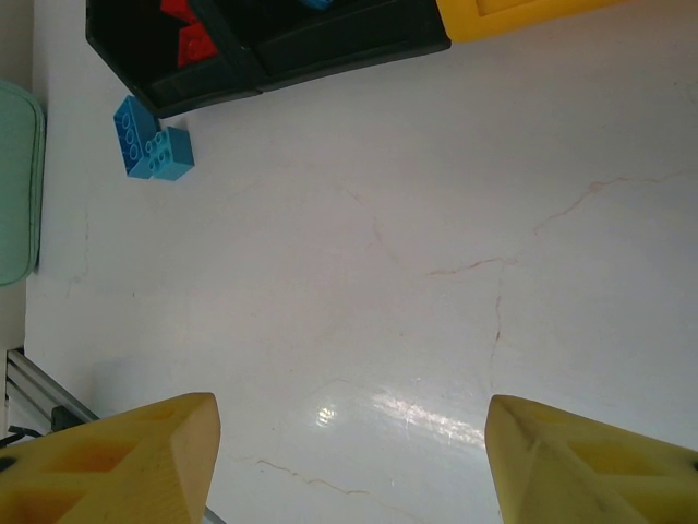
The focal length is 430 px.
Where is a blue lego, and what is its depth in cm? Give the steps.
Position in the image: (170, 155)
Edges: (165, 129), (174, 181)
Span in the image = sqrt((174 - 165)**2 + (181 - 129)**2) = 53 px
Actual span ~ 4.2 cm
Distance from the camera = focal length * actual span / span in the image = 430 * 4.2 / 53 = 34.1 cm
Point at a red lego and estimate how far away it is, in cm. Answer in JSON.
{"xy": [197, 46], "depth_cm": 30.0}
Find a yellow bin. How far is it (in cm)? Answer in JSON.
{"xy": [469, 19], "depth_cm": 16.7}
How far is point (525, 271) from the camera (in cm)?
19.0
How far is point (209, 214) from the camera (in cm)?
33.4
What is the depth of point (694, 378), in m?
0.15
